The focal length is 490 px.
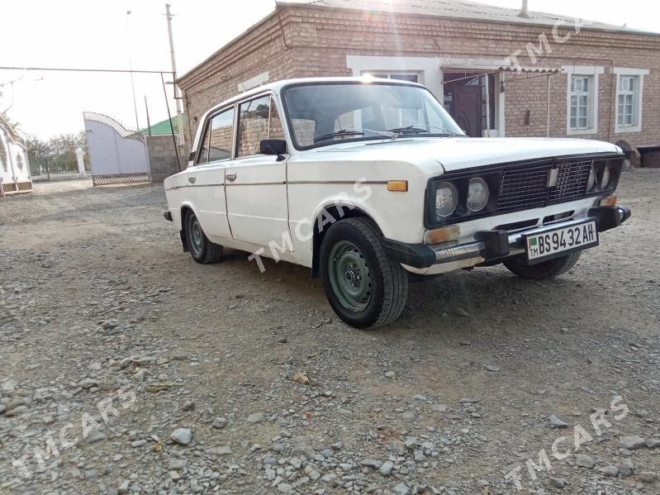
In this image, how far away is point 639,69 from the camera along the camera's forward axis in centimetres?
1459

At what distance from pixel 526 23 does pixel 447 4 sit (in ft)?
8.30

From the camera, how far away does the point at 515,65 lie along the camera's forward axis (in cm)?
1224

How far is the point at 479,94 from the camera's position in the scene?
12805mm

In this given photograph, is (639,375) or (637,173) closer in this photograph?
(639,375)

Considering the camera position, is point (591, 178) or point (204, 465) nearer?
point (204, 465)

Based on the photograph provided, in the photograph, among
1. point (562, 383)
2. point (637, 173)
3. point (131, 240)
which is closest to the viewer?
point (562, 383)

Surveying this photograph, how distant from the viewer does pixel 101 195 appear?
53.3ft

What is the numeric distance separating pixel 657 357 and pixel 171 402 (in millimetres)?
2701

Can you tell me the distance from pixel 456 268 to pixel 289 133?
1675mm

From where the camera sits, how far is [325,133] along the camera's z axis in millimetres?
3734

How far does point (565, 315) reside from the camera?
346 cm

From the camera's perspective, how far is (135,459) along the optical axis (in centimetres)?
210

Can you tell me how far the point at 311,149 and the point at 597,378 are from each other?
237 centimetres

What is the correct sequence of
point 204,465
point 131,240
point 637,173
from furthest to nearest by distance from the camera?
point 637,173, point 131,240, point 204,465

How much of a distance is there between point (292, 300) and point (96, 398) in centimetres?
180

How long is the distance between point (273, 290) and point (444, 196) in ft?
7.00

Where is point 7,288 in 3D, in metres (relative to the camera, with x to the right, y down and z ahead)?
(-3.11, 0.40, 4.72)

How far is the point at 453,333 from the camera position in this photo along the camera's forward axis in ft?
10.7

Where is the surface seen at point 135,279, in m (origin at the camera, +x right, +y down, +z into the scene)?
(-1.99, 0.33, 5.05)

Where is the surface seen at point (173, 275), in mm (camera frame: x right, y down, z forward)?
(-1660, 297, 5195)

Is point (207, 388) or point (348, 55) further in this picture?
point (348, 55)

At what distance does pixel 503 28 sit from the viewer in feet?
39.5
